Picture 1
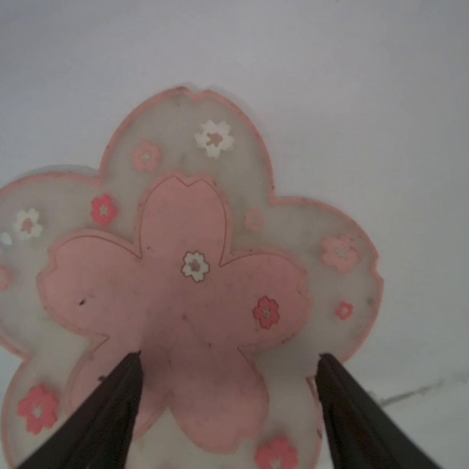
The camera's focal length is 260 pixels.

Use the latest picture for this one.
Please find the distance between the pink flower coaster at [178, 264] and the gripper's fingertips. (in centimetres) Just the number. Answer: 4.0
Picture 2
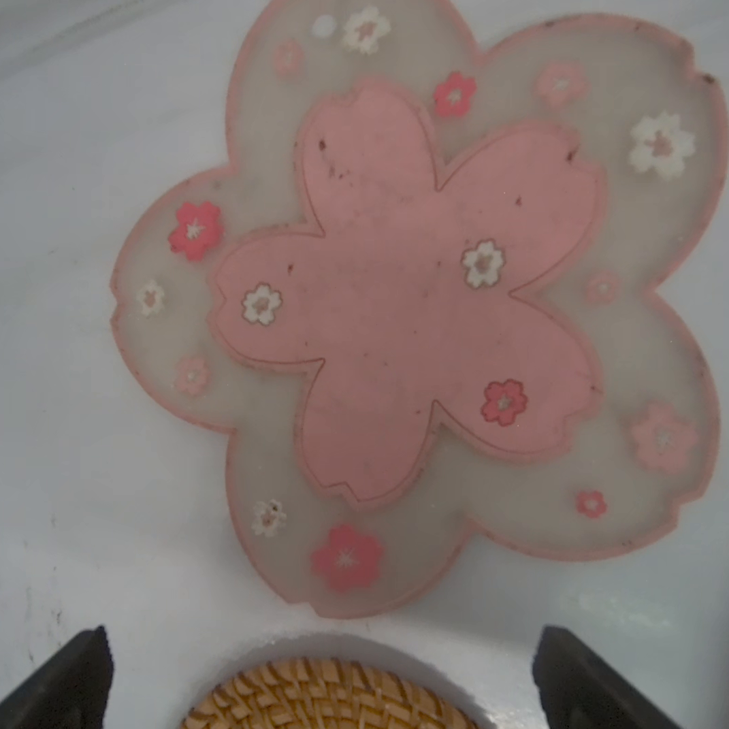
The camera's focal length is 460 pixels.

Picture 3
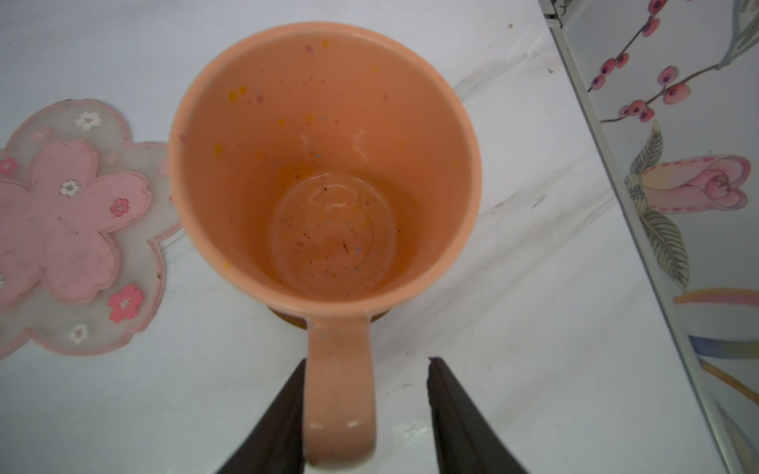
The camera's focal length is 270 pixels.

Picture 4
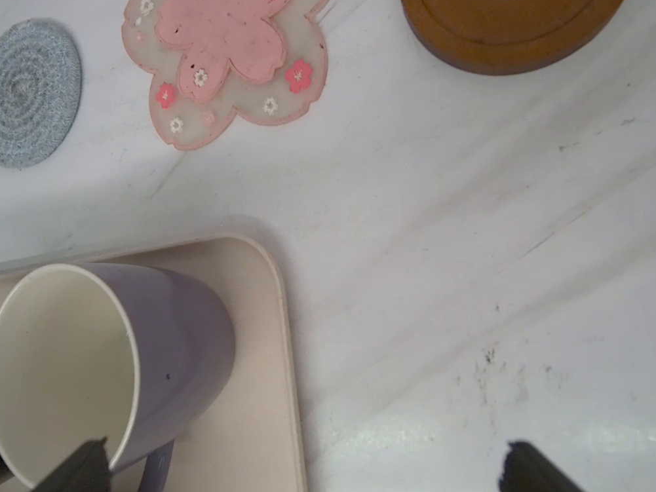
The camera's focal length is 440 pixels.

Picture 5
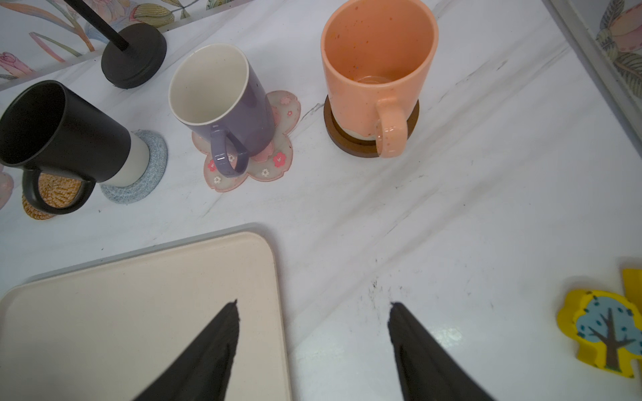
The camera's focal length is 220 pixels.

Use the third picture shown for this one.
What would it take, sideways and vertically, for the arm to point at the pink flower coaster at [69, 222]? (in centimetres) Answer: left 17.2, then up 1.9
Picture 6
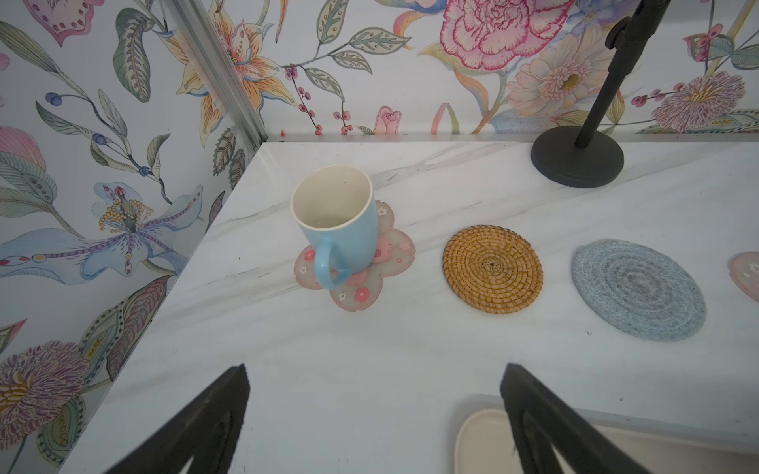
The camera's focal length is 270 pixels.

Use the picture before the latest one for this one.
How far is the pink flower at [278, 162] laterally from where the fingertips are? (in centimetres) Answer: left 3.9
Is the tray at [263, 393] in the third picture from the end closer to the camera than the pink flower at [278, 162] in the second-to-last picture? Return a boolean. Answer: true
